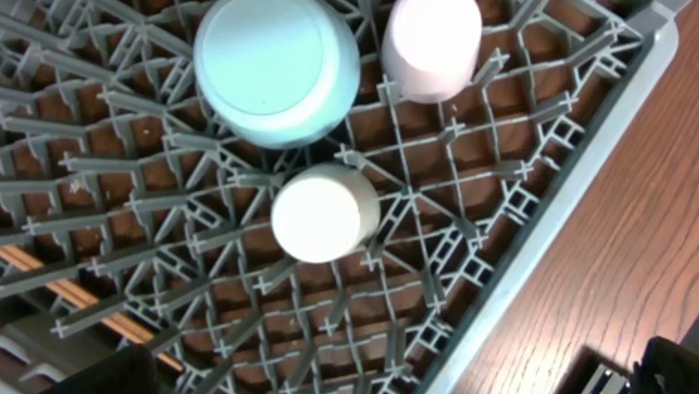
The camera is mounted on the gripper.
The camera is separated from the spot at pixel (303, 85) by 13 in.
The spot at pixel (598, 6) lies at roughly 14 in from the camera.
The straight-line distance between the spot at pixel (598, 6) and the spot at pixel (223, 70) is 11 in.
Seen from the camera, the spot at pixel (450, 3) lies at a depth of 12 in.
In this image, the depth of the spot at pixel (211, 264) is roughly 17 in.
